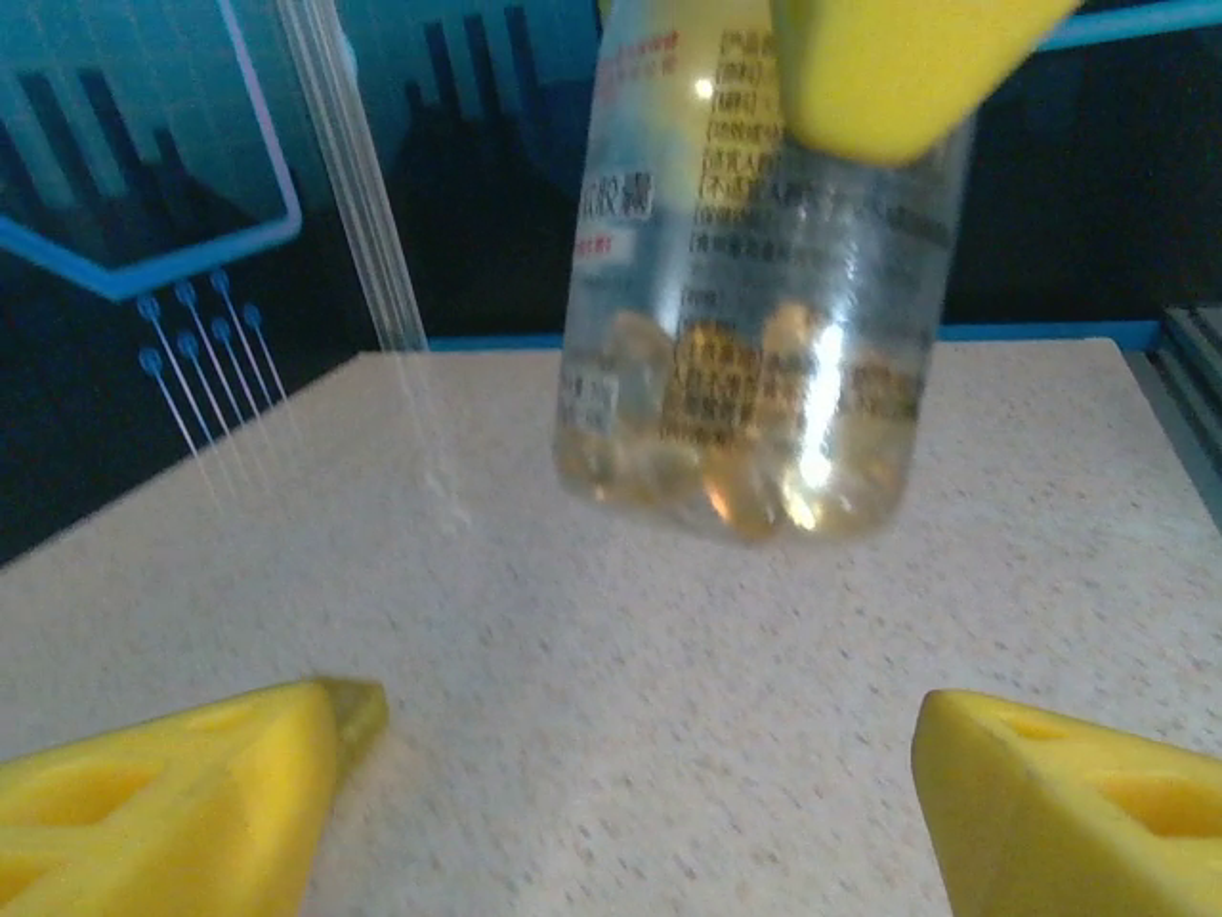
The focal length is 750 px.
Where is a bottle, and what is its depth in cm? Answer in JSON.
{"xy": [745, 287], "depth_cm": 8.2}
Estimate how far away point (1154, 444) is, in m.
0.414
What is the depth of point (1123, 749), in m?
0.073
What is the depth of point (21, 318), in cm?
50.9
